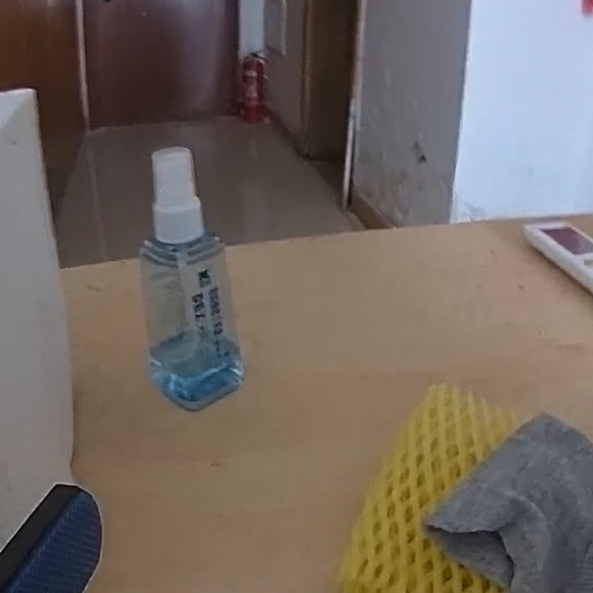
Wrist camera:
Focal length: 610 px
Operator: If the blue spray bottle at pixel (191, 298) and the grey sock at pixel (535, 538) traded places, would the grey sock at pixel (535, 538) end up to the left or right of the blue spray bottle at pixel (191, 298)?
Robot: left
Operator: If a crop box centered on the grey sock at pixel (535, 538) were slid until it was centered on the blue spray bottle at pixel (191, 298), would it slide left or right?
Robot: left
